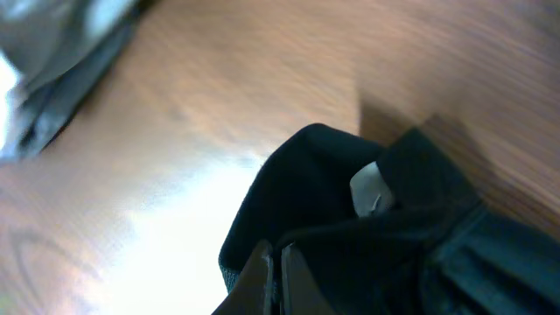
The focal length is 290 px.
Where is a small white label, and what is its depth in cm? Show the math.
Position in the image: (372, 196)
Edges: (352, 200), (385, 183)
Span in pixels = √((385 - 352)² + (200 - 183)²) = 37 px
Actual span ≈ 2.5 cm
Distance = focal length · actual span / span in pixels = 290 · 2.5 / 37 = 19.6 cm
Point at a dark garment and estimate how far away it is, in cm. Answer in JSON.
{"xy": [436, 257], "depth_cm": 19.0}
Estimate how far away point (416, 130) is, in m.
0.203
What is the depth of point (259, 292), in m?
0.060
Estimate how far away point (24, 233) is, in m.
0.302
